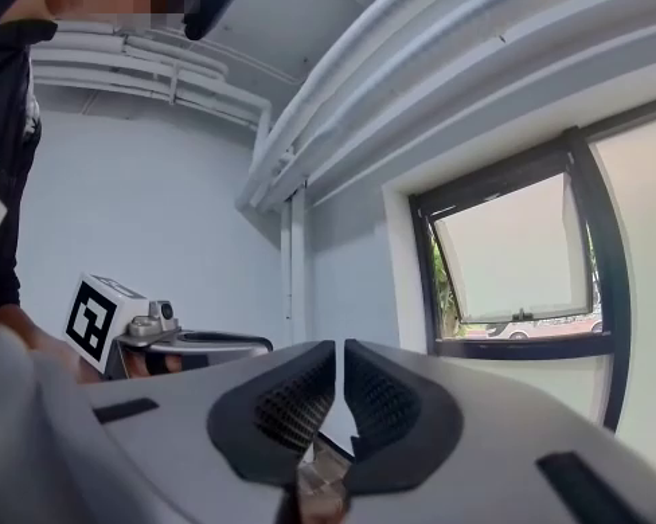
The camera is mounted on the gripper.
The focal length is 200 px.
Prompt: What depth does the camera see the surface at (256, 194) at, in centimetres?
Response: I'd estimate 158.4 cm.

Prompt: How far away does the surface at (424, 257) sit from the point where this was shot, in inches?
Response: It's about 43.5 in away.

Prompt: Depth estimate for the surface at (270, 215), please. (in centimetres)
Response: Roughly 185.1 cm.

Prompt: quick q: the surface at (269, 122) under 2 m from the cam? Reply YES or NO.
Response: YES

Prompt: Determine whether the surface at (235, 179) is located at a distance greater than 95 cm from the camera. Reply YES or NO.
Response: YES

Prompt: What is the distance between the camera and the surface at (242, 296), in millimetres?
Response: It's roughly 1606 mm from the lens.

